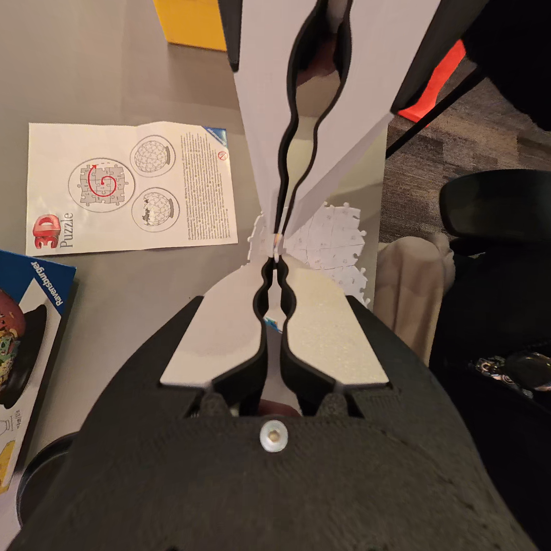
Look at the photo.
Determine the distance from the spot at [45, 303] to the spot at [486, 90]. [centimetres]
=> 221.2 centimetres
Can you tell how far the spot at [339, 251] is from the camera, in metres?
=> 0.229 metres
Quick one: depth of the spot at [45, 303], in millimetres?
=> 202 millimetres
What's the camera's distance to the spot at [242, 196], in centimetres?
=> 28.1 centimetres
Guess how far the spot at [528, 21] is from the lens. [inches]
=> 6.7 inches
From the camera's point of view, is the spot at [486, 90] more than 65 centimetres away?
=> yes
